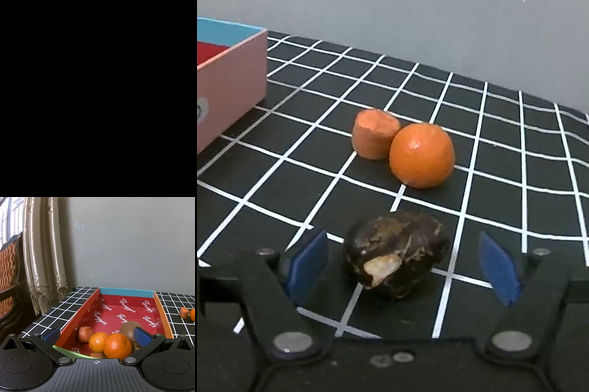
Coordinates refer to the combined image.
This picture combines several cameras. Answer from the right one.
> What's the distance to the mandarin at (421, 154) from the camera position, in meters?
0.212m.
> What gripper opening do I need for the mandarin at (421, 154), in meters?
0.038m.
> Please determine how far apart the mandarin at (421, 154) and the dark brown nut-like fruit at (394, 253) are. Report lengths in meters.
0.080m.
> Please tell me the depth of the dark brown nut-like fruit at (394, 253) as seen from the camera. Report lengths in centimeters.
14.3cm.
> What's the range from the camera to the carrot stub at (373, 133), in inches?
9.3in.
